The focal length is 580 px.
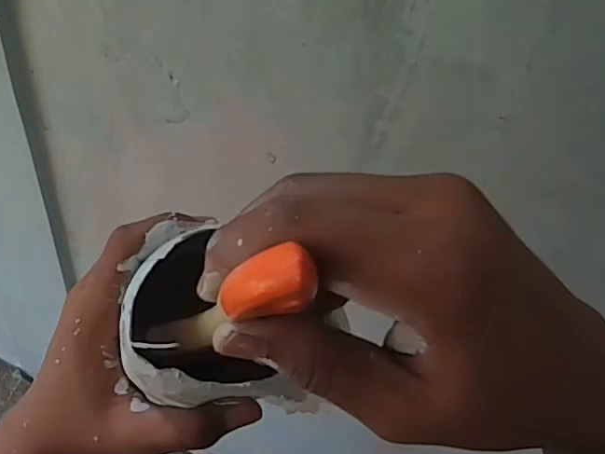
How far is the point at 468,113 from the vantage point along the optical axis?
17.25 inches

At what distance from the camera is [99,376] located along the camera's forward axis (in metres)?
0.257

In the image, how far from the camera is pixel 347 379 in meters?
0.169

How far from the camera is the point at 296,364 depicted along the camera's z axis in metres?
0.168

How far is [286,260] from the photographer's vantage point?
149 mm

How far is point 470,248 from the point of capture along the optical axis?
146 millimetres

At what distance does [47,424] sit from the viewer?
0.262 metres
